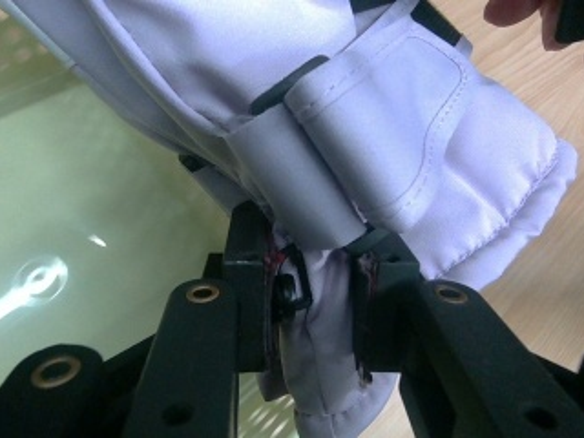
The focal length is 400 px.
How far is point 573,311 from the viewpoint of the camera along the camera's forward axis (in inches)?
12.08

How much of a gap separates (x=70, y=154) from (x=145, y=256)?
0.086 meters

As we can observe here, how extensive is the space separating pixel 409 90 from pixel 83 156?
233 millimetres

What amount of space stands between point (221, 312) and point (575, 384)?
0.058 metres

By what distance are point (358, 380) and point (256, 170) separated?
52 mm

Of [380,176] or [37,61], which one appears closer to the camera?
[380,176]

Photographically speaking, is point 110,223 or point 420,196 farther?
point 110,223

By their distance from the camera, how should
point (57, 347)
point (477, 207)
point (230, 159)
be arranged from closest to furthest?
point (57, 347) → point (230, 159) → point (477, 207)

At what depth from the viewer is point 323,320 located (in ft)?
0.288

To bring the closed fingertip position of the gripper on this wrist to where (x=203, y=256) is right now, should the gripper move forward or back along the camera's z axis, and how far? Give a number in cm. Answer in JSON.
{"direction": "forward", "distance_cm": 13.4}

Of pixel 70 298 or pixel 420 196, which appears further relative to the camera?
pixel 70 298

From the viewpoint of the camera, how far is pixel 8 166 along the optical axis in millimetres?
237

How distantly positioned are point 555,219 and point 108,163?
0.348 meters

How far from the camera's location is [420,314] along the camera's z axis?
0.239 ft

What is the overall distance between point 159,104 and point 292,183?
37 mm

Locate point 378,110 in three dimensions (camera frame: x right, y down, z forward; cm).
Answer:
(1.6, -2.1, 7.6)

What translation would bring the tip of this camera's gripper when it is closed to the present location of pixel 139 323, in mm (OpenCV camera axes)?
(-91, 53, 111)

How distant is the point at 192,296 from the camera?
0.072m

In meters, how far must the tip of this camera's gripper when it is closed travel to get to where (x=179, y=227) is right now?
0.156

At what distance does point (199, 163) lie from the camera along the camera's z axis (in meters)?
0.104

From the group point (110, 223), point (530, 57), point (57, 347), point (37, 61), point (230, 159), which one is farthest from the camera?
point (530, 57)

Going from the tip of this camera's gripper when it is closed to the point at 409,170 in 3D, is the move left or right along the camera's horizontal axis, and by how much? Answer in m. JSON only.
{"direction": "right", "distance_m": 0.021}

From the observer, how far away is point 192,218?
25.5 centimetres

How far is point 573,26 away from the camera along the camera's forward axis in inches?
4.72

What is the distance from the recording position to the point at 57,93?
0.864ft

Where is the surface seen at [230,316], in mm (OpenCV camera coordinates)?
(-10, 17, 67)

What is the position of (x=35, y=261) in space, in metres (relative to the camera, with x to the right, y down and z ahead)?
(-0.151, 0.025, 0.223)
